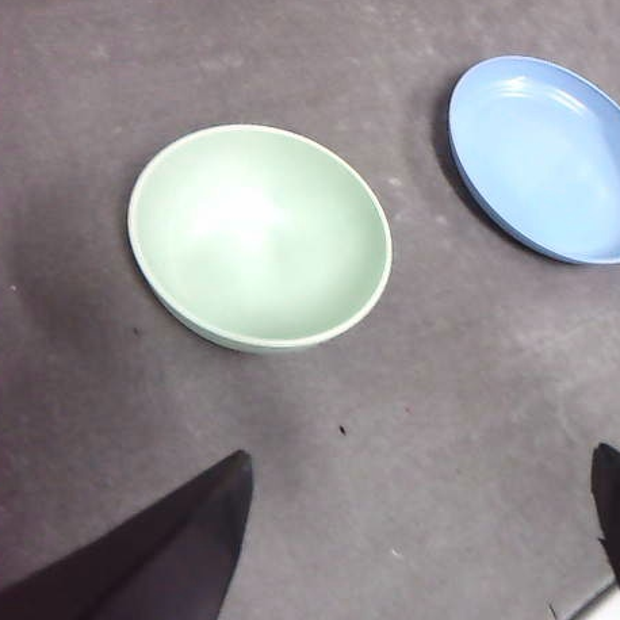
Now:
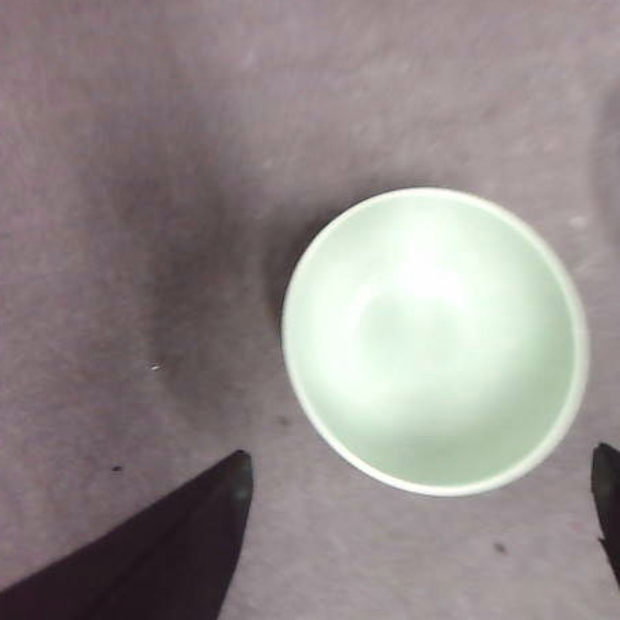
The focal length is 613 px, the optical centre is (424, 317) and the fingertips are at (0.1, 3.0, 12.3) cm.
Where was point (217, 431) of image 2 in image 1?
[75, 340]
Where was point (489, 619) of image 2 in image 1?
[336, 486]
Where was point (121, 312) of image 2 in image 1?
out of view
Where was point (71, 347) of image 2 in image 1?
out of view
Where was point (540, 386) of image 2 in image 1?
[362, 281]
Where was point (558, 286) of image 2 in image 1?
[372, 201]
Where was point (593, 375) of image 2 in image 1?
[414, 295]
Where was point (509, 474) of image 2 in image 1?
[331, 333]
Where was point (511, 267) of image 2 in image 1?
[330, 188]
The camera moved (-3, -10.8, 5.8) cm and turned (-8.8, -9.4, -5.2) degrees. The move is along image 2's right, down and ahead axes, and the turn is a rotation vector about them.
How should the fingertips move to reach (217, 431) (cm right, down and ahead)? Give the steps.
In image 1: (75, 340)
Lens distortion: small
Without the rotation = (75, 340) rotated by (8.8, 9.4, 5.2) degrees = (199, 222)
Shift in y = 222 - 431 = -209 px
Pixels from centre = 222 - 317 = -95 px
Depth = (focal length * move down - pixels from centre * move ahead) / shift = (613 * (-10.8) - (-95) * 5.8) / (-209) = (-6620.4 - (-551)) / (-209) = -6069.4 / (-209) = 29.0 cm
Right of the camera = (x - centre x) * depth / focal length = (217 - 424) * 29.0 / 613 = -9.8 cm
Down from the camera = (y - centre y) * depth / focal length = (431 - 317) * 29.0 / 613 = 5.4 cm
Offset = (right, down, depth) - fingertips = (-9.8, 5.4, 29.0) - (0.1, 3.0, 12.3) = (-9.9, 2.4, 16.7) cm
Is that point where the fingertips would close? no
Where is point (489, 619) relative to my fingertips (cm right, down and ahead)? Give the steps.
In image 1: (336, 486)
Lens distortion: small
Without the rotation = (336, 486) rotated by (8.8, 9.4, 5.2) degrees = (428, 383)
Shift in y = 383 - 619 = -236 px
Pixels from centre = 383 - 317 = 66 px
Depth = (focal length * move down - pixels from centre * move ahead) / shift = (613 * (-10.8) - 66 * 5.8) / (-236) = (-6620.4 - 382.8) / (-236) = -7003.2 / (-236) = 29.7 cm
Right of the camera = (x - centre x) * depth / focal length = (489 - 424) * 29.7 / 613 = 3.1 cm
Down from the camera = (y - centre y) * depth / focal length = (619 - 317) * 29.7 / 613 = 14.6 cm
Offset = (right, down, depth) - fingertips = (3.1, 14.6, 29.7) - (0.1, 3.0, 12.3) = (3.0, 11.6, 17.4) cm
Is that point where the fingertips would close? no
